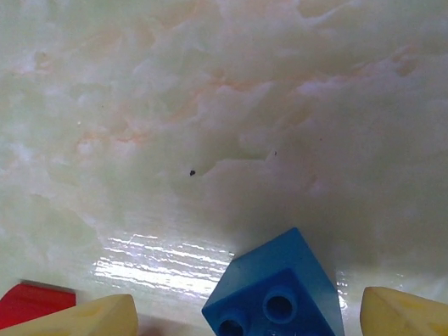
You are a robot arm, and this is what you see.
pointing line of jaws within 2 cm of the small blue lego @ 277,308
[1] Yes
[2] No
1

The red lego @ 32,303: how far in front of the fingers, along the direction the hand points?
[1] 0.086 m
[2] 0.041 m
2

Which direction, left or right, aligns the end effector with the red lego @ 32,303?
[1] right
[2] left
2

